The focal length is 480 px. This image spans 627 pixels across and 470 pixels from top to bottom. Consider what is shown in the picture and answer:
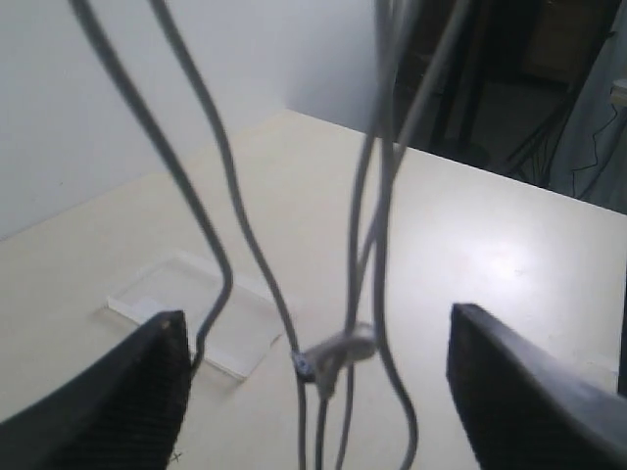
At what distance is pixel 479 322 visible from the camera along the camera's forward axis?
4.06 inches

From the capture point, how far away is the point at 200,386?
46.1 centimetres

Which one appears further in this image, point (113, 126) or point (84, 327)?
point (113, 126)

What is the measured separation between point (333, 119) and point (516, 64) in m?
2.515

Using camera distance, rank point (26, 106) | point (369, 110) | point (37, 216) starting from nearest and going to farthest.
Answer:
point (26, 106), point (37, 216), point (369, 110)

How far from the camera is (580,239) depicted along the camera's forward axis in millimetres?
743

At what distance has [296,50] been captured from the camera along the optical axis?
1.043 metres

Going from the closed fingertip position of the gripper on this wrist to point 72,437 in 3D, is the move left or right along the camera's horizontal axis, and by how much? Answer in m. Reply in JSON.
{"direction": "left", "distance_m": 0.035}

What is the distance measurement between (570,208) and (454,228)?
0.242m

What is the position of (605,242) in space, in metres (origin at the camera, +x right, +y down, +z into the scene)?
(0.448, 0.045, 0.741)

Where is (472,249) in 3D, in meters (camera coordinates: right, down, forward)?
(0.231, 0.052, 0.695)

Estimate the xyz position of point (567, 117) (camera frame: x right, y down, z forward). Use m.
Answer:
(1.155, -0.432, 2.195)

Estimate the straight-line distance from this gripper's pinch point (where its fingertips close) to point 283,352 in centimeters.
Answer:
40.4

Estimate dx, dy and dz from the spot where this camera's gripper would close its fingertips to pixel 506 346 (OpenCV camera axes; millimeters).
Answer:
(36, -6, -27)

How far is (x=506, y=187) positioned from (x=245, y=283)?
530mm

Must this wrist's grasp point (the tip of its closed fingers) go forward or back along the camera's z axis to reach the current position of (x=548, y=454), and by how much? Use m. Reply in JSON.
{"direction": "back", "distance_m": 0.046}

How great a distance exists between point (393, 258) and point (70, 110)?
0.470m

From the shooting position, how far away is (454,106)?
106.38 inches

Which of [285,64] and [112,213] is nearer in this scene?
[112,213]

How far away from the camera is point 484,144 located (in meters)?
2.927

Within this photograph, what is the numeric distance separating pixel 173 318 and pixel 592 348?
577 mm

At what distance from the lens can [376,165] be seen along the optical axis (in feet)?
2.878

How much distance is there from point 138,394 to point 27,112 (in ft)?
1.993

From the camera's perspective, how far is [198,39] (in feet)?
2.571

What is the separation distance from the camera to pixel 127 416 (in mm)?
85

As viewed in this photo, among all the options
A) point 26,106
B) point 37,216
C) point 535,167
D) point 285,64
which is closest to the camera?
point 26,106
